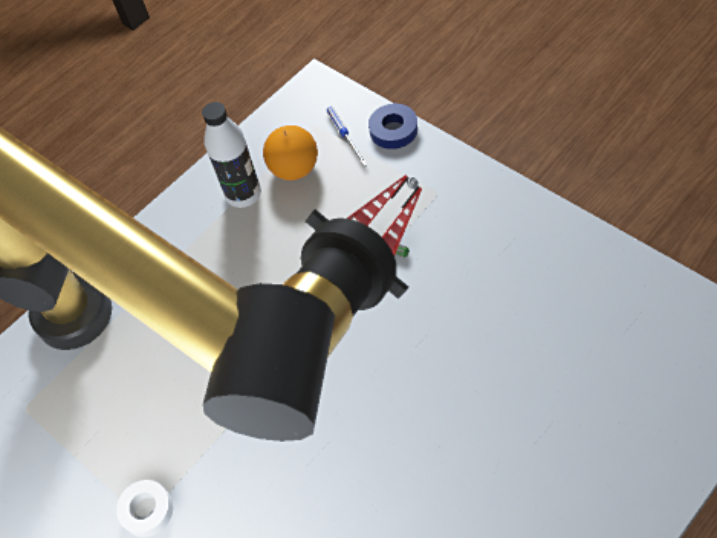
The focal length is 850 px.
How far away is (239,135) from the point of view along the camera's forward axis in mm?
1114

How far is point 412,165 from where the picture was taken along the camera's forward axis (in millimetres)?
1217

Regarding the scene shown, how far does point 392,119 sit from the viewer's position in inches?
49.63

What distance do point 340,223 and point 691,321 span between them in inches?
22.20

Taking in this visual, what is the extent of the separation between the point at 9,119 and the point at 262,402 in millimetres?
2471

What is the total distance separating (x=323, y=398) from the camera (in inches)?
40.82

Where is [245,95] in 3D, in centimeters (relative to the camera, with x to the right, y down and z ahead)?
(-35.4, -54.1, 265.7)

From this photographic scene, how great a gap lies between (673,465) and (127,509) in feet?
2.02

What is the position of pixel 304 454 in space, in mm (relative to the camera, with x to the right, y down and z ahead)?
(-63, 219, 1000)

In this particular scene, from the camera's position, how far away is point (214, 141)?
3.613 ft

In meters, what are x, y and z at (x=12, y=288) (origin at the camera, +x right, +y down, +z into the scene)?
(-0.410, 0.022, 0.996)

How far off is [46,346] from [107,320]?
0.293 feet

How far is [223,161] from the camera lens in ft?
3.69

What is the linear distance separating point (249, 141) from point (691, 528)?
126.6cm

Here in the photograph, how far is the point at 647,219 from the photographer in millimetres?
2252

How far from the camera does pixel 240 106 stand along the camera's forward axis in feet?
8.64

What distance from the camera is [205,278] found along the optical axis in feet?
2.01
